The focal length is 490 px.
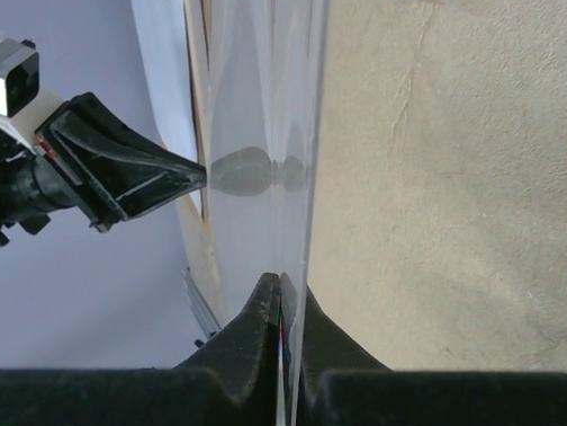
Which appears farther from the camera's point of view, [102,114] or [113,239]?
[113,239]

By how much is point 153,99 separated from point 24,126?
1.181ft

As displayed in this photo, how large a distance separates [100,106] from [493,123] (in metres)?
0.348

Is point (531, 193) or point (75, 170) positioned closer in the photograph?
point (531, 193)

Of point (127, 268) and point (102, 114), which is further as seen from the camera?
point (127, 268)

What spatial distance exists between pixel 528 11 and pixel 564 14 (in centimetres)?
1.0

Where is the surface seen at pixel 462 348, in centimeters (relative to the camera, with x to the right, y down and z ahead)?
(6.5, 4.9, 17.3)

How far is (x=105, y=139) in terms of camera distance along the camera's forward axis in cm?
38.7

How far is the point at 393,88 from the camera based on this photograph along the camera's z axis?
6.92 inches

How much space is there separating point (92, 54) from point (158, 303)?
0.420 metres

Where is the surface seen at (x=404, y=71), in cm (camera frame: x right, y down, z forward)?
(4.1, -4.8, 16.7)

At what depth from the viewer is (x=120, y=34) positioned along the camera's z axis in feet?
2.405

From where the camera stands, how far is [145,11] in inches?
23.36

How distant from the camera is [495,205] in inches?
5.61

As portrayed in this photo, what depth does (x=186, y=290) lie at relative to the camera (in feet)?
2.873

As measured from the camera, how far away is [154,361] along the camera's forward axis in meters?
0.888

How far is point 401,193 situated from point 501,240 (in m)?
0.049

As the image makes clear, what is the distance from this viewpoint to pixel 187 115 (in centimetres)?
51.3

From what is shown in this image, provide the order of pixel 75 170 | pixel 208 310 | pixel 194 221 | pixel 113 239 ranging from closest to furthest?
pixel 75 170 < pixel 194 221 < pixel 208 310 < pixel 113 239

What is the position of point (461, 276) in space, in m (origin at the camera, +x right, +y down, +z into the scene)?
(0.060, 0.022, 0.164)

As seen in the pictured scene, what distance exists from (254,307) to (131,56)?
72.0 cm

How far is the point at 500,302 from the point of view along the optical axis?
14.9cm

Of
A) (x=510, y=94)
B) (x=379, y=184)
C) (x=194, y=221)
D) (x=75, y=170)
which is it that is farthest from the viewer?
(x=194, y=221)
